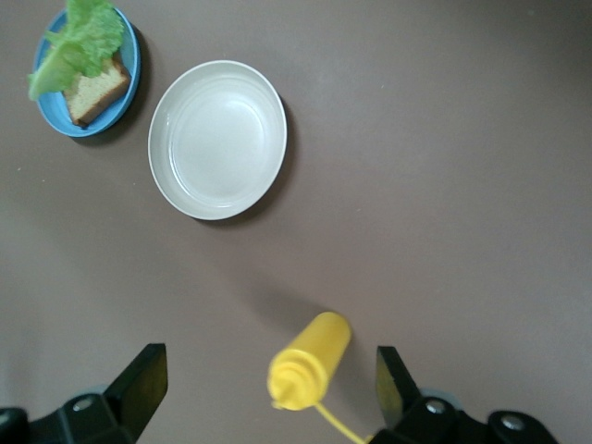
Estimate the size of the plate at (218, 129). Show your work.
Real size ≈ 19.6 cm
Edges: (217, 61), (217, 218)
Size in pixels = 218 - 61 = 157 px
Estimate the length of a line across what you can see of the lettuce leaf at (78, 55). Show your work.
Real size ≈ 9.3 cm
Edges: (45, 34), (100, 69)
Size in pixels = √((100 - 45)² + (69 - 34)²) = 65 px
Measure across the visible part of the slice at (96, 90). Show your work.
Real size ≈ 5.7 cm
Edges: (84, 76), (108, 105)
Size in pixels = √((108 - 84)² + (105 - 76)²) = 38 px
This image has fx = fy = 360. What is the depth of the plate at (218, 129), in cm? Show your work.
Depth = focal length × real size / size in pixels = 360 × 19.6 / 157 = 44.9 cm
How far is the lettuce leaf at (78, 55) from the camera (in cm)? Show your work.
Depth = focal length × real size / size in pixels = 360 × 9.3 / 65 = 51.5 cm
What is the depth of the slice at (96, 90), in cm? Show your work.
Depth = focal length × real size / size in pixels = 360 × 5.7 / 38 = 54.0 cm
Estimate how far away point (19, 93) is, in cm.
59.6
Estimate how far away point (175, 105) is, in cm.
47.3
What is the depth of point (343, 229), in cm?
41.6
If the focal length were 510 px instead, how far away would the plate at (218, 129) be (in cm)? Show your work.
Depth = focal length × real size / size in pixels = 510 × 19.6 / 157 = 63.7 cm
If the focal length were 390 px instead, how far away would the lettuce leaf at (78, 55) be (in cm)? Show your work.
Depth = focal length × real size / size in pixels = 390 × 9.3 / 65 = 55.8 cm
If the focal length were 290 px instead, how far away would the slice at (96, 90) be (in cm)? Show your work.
Depth = focal length × real size / size in pixels = 290 × 5.7 / 38 = 43.5 cm
